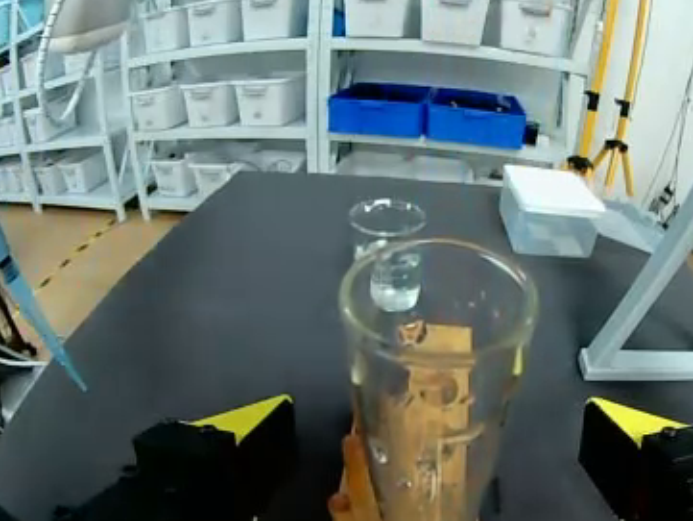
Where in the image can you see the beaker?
(386,237)

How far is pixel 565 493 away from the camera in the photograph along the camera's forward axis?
0.19 m

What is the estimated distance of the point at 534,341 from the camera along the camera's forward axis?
314 mm

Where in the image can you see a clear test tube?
[434,391]

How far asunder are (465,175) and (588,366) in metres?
1.76

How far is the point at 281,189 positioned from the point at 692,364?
22.65 inches

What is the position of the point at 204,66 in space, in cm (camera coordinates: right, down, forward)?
(-95.7, -118.8, 225.0)

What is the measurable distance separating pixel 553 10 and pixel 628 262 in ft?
4.36

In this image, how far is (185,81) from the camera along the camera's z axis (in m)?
2.30

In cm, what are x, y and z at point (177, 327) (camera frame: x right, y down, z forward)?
(-16.1, 6.1, 35.3)

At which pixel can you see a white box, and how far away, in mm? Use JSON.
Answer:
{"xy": [555, 206], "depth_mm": 395}

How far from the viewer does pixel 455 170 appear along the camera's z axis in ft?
6.49

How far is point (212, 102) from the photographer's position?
1.87 m

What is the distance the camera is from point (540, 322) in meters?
0.33

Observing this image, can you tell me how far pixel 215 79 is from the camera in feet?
7.40

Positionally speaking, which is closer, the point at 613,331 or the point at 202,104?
the point at 613,331

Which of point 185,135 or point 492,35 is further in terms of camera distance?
point 185,135

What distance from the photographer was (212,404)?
280mm

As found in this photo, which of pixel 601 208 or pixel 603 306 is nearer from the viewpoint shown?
pixel 603 306

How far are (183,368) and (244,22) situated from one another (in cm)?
182.4
